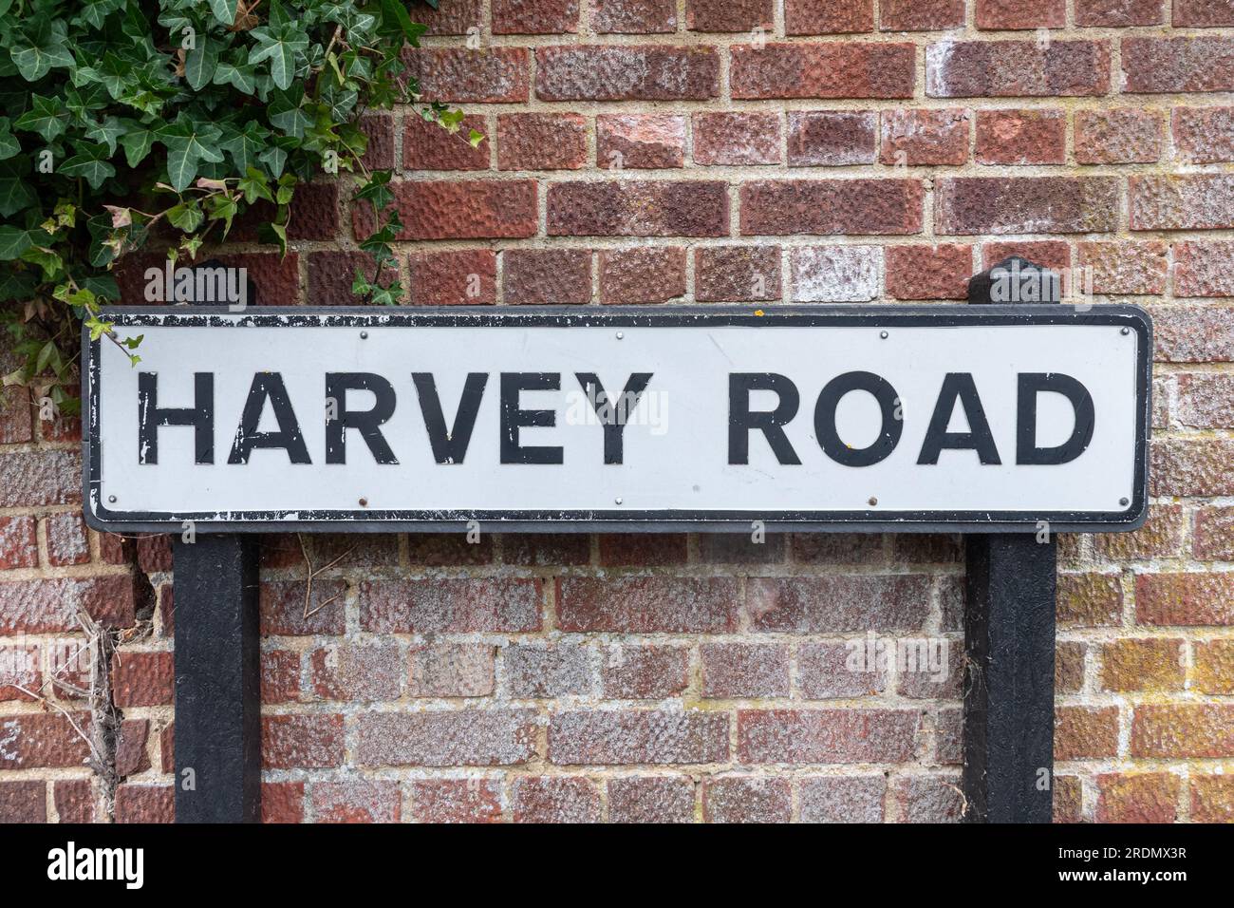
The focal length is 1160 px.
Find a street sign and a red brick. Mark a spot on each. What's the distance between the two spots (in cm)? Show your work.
Street sign: pixel (624, 416), depth ≈ 124.1 cm
Red brick: pixel (825, 70), depth ≈ 131.3 cm
Offset in the image plane ≈ 45.7 cm
Depth offset = 131.3 - 124.1 = 7.2 cm
Distance = √(offset in the image plane² + depth offset²) = √(45.7² + 7.2²) = 46.3 cm
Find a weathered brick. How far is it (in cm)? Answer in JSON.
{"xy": [1017, 68], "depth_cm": 131.1}
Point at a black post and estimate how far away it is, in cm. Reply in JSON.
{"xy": [1011, 633], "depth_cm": 128.4}
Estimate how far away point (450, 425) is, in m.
1.242
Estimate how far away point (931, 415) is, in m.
1.236
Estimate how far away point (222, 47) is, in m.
1.189
